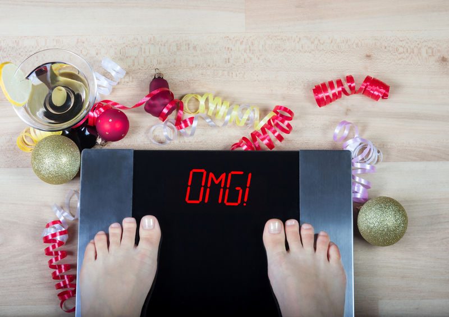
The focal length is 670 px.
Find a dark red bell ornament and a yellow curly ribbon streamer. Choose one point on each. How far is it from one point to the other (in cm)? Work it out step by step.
Dark red bell ornament: pixel (159, 97), depth ≈ 77.8 cm
Yellow curly ribbon streamer: pixel (224, 110), depth ≈ 79.6 cm
Difference in the image plane ≈ 7.7 cm
Depth difference = 79.6 − 77.8 = 1.8 cm
Distance = √(difference in the image plane² + depth difference²) = √(7.7² + 1.8²) = 7.9 cm
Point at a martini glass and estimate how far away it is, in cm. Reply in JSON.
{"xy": [56, 90], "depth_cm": 77.7}
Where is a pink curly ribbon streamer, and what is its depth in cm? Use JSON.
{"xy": [56, 242], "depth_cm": 78.1}
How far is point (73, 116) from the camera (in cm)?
77.6
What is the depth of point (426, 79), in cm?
81.0
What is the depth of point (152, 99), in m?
0.78
